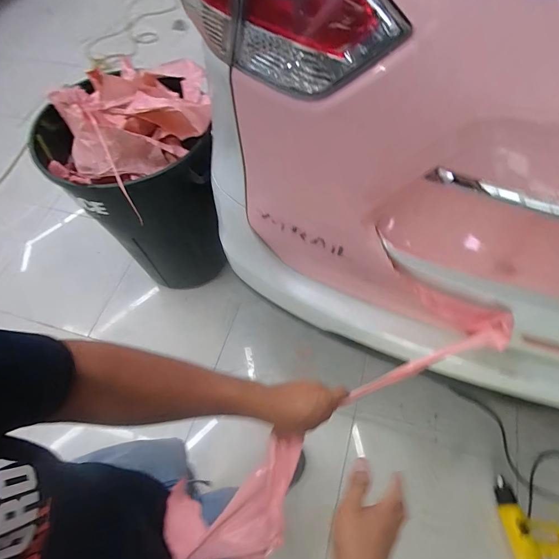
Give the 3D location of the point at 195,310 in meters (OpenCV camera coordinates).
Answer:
(-0.404, 0.158, 1.580)

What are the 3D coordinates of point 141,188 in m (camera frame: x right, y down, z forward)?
(-0.403, -0.264, 0.994)

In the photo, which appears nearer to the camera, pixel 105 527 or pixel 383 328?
pixel 105 527

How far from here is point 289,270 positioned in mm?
790

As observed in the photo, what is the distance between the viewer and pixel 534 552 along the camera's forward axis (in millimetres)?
913

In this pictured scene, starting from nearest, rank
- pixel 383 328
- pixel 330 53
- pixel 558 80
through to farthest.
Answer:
1. pixel 558 80
2. pixel 330 53
3. pixel 383 328

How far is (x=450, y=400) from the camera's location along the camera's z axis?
1.21m

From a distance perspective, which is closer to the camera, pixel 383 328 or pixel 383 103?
pixel 383 103

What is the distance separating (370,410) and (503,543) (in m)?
0.55

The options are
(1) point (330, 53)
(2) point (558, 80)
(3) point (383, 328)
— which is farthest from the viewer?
(3) point (383, 328)

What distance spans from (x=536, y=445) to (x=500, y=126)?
1.26 meters

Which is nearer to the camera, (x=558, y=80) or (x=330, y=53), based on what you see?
(x=558, y=80)

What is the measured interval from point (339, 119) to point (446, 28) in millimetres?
149

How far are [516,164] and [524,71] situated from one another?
0.320ft

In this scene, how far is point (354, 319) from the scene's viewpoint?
2.535 feet

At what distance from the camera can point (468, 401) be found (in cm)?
120.6

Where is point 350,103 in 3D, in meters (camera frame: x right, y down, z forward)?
(0.088, -0.216, 0.418)

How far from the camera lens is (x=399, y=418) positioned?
4.033 feet

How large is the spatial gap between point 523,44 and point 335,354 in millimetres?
1232

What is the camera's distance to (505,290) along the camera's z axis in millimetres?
554

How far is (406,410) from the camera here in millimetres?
1232

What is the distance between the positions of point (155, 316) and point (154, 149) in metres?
0.84

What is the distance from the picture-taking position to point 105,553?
410 millimetres
